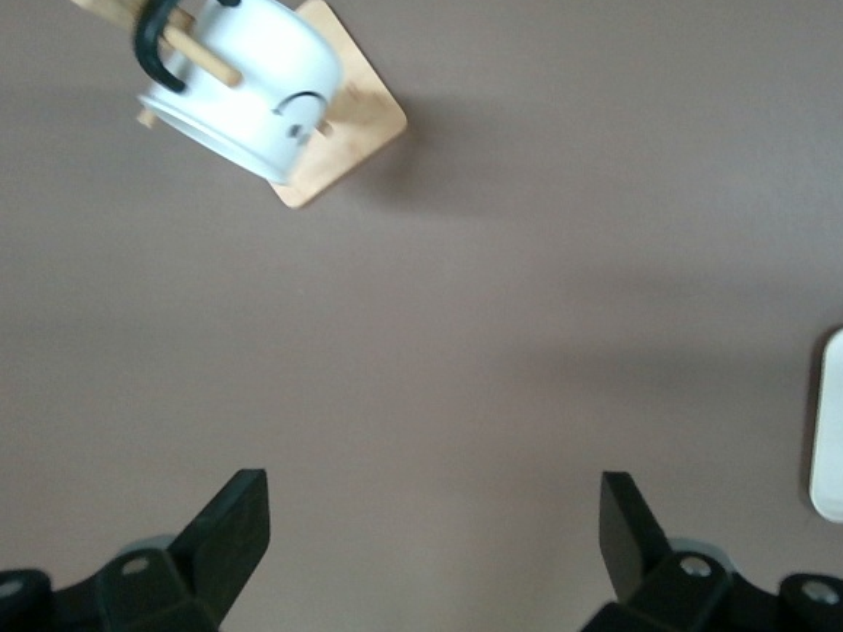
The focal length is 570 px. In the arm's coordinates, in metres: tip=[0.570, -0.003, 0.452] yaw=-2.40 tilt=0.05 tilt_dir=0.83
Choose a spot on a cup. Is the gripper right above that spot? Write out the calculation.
Cup: pixel (256, 123)
Where the gripper would land: (483, 306)
Error right in the picture ≈ -0.120 m
Error up in the picture ≈ 0.145 m
Picture right, in the arm's axes = (cos(yaw), sin(yaw)) = (cos(-2.40), sin(-2.40)) = (-0.737, -0.675)
Picture up, in the arm's axes = (-sin(yaw), cos(yaw)) = (0.675, -0.737)
Move = error right × picture right + error up × picture up = -0.120 × (-0.737, -0.675) + 0.145 × (0.675, -0.737) = (0.186, -0.026) m
Target = tip + move = (0.570, -0.003) + (0.186, -0.026) = (0.756, -0.029) m
Distance to move = √(0.186² + (-0.026)²) = 0.188 m
Lined up (within 0.02 m)? 0.188 ≥ 0.02, so no
